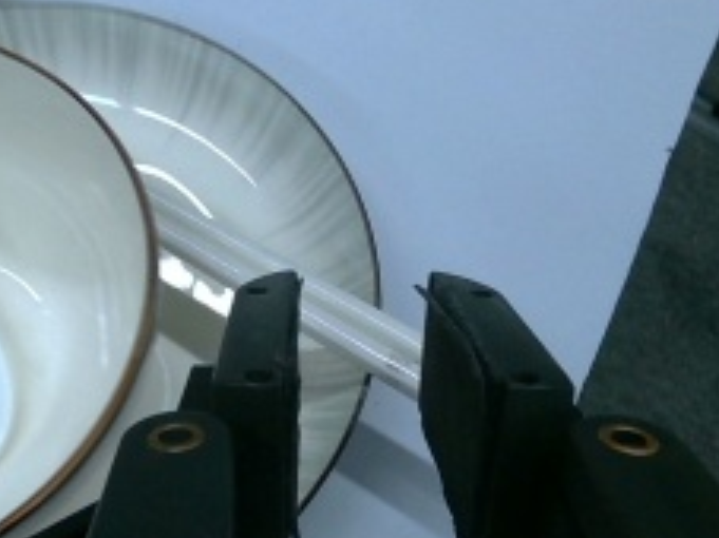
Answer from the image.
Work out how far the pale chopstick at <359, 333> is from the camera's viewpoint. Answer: 17.5 centimetres
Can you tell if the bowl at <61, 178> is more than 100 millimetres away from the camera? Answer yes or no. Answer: Yes
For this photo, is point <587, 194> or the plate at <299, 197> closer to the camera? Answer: The plate at <299, 197>
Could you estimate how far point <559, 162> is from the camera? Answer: 25.7 centimetres
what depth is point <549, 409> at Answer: 7.6 centimetres
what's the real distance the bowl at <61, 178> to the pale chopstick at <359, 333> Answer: 8.1 centimetres
